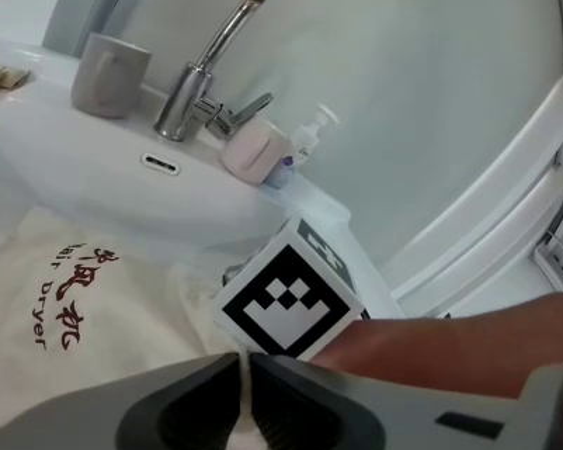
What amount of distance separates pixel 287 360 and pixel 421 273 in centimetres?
136.1

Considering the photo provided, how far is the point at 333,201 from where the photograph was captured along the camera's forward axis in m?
0.58

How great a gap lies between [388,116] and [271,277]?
0.69m

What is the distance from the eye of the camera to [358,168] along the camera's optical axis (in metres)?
0.69

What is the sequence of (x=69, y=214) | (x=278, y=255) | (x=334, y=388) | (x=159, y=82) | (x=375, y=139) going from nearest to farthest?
(x=334, y=388), (x=278, y=255), (x=69, y=214), (x=159, y=82), (x=375, y=139)

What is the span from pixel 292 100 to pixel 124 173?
422mm

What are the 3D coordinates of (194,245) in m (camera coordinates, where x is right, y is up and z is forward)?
(-0.147, -0.033, 0.336)

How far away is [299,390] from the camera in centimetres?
6.5

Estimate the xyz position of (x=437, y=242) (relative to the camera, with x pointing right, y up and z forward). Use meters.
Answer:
(0.900, -0.078, 1.123)

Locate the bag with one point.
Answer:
(41, 318)

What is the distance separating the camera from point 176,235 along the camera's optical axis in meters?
0.31

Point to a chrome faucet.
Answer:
[219,51]

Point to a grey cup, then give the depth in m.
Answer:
[113, 73], 0.166 m

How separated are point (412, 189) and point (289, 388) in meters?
0.98

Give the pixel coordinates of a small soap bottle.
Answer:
(267, 149)

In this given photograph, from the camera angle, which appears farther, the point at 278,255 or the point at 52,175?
the point at 52,175

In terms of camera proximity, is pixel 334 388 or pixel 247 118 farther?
pixel 247 118

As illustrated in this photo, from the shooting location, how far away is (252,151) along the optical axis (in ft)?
0.98

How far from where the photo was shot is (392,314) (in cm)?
41.7

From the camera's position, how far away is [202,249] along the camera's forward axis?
1.141ft

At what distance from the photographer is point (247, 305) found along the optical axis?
0.335 ft
